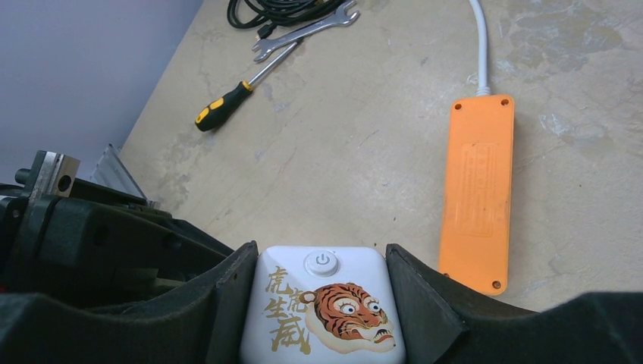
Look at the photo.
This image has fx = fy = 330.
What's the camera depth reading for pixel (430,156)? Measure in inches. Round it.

13 inches

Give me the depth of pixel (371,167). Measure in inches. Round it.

14 inches

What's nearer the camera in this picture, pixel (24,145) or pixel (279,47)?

pixel (279,47)

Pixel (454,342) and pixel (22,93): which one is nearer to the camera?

pixel (454,342)

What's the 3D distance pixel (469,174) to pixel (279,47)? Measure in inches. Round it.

13 inches

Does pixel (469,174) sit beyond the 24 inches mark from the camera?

no

